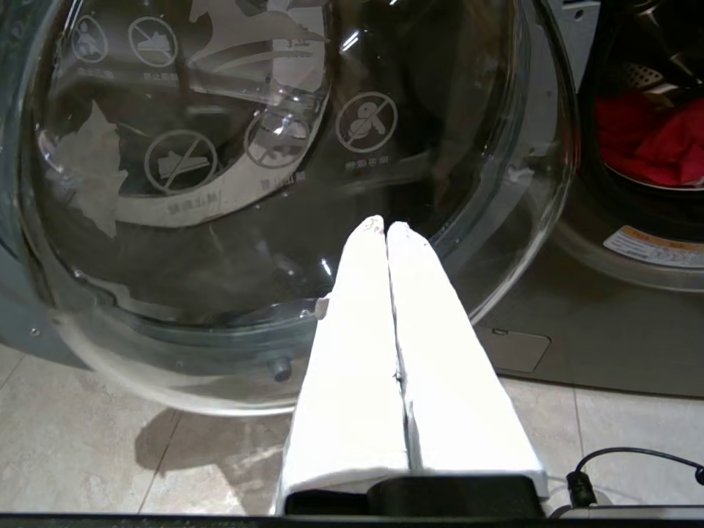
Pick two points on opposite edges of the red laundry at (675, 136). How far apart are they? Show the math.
Actual size ≈ 10.6 cm
Edge pixels: (675, 108), (675, 185)
Size in pixels = 185 − 108 = 77 px
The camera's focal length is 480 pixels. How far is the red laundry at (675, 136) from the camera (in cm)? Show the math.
Distance from the camera = focal length × actual size / size in pixels = 480 × 10.6 / 77 = 66.1 cm
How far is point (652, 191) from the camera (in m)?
0.643
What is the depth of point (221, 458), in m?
0.786
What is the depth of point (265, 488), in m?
0.756
